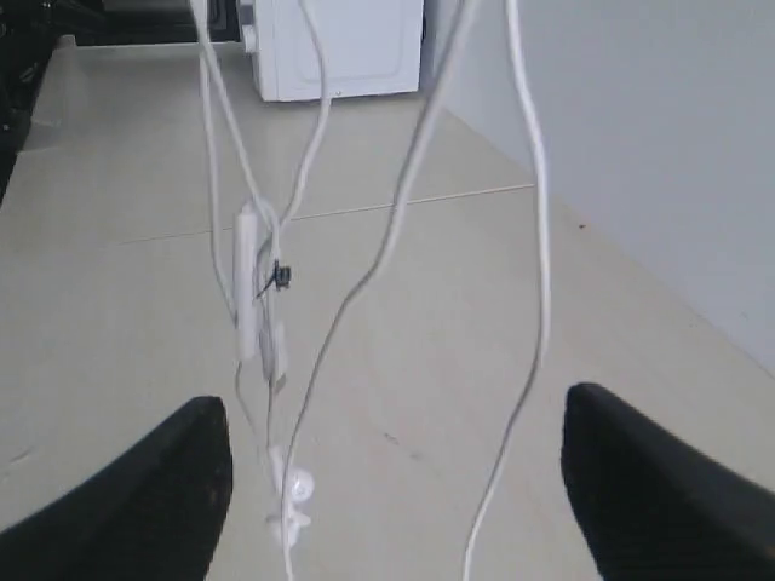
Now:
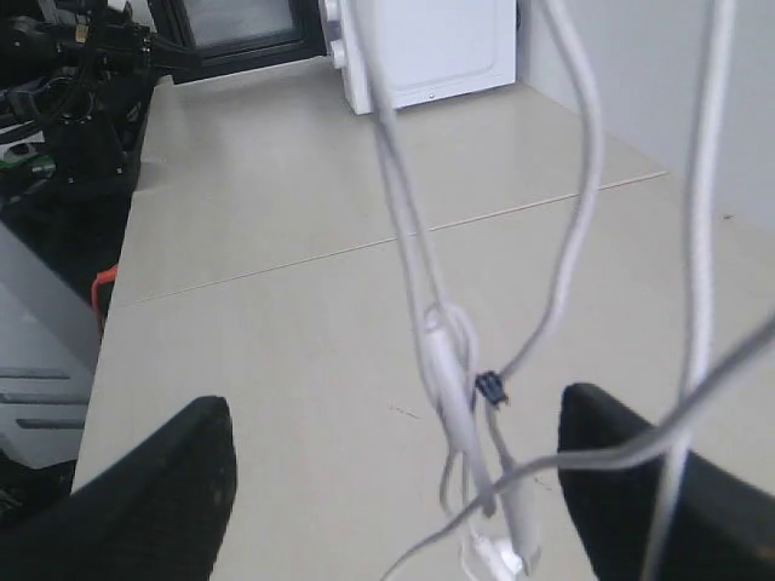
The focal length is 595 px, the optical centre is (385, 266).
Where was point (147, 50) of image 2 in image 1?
[47, 5]
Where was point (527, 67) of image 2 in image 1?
[428, 77]
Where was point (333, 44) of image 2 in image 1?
[245, 28]
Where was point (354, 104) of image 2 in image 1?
[261, 91]
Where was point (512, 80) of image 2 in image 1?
[415, 89]
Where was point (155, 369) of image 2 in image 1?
[27, 324]
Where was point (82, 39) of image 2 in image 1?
out of view
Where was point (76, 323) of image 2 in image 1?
out of view
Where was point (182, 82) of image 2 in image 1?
[85, 45]
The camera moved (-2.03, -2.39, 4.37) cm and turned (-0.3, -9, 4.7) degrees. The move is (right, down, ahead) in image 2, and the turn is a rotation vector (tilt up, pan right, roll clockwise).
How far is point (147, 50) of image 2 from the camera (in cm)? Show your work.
Same point in image 1: (47, 5)
Lens distortion: small
With the camera's turn undone = (47, 5) rotated by (0.3, 9, -4.7) degrees = (142, 44)
Shift in y = 44 − 50 = -6 px, too small to triangulate
Estimated depth ≈ 90.1 cm
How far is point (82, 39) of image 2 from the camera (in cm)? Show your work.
Same point in image 1: out of view, so can't triangulate
Estimated depth ≈ 84.2 cm
